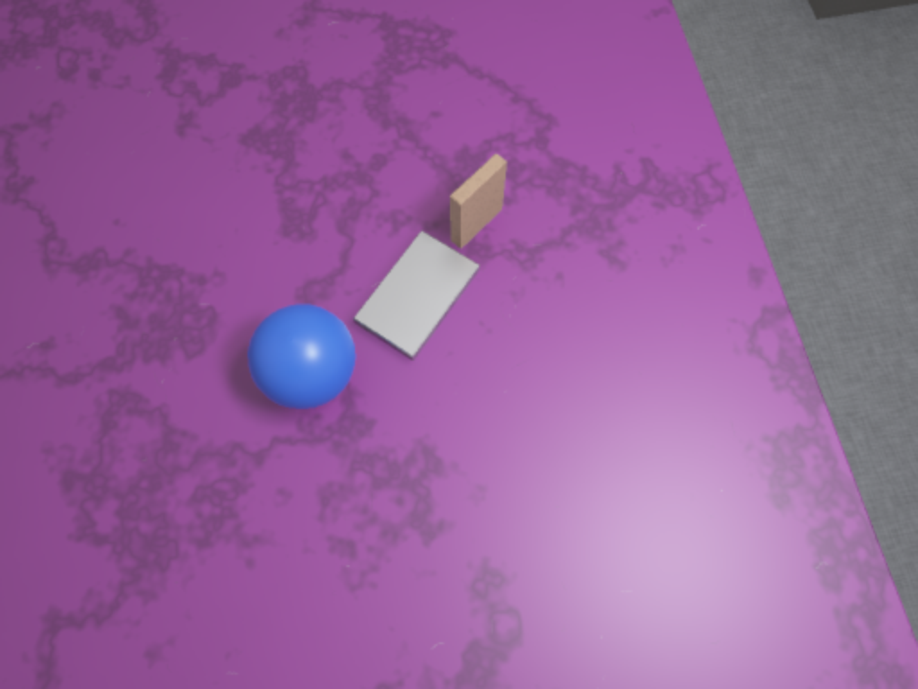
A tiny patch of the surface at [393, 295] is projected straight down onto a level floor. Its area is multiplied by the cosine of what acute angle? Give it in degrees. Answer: 0
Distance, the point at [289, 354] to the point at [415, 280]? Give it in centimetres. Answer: 10
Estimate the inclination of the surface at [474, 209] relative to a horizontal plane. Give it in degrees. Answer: 90
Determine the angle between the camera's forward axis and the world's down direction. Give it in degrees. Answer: 20
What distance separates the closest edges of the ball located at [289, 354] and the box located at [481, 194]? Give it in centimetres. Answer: 9
